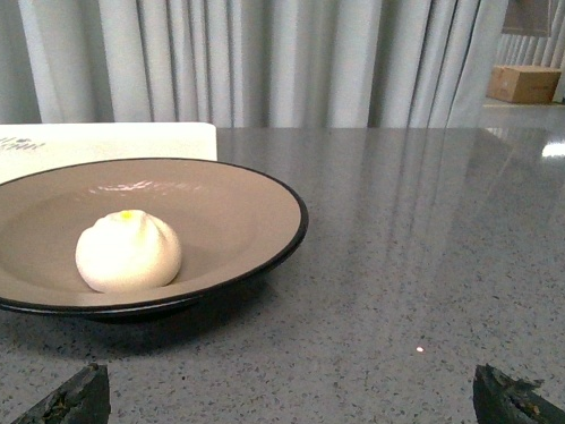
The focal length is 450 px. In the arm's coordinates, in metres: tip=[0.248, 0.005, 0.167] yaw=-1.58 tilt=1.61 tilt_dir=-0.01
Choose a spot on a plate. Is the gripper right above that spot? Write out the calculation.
Plate: at (1, 248)
Spot straight below the gripper: below the picture
Gap right in the picture ≈ -0.164 m
Gap up in the picture ≈ 0.178 m
Picture right, in the arm's axes = (cos(yaw), sin(yaw)) = (cos(-1.58), sin(-1.58)) = (-0.009, -1.000)
Picture up, in the arm's axes = (-sin(yaw), cos(yaw)) = (1.000, -0.009)
Move = gap right × picture right + gap up × picture up = -0.164 × (-0.009, -1.000) + 0.178 × (1.000, -0.009) = (0.179, 0.162) m
Target = tip + move = (0.248, 0.005) + (0.179, 0.162) = (0.427, 0.167) m
Length of the move = √(0.179² + 0.162²) = 0.241 m
Lined up (within 0.02 m)? 0.241 ≥ 0.02, so no
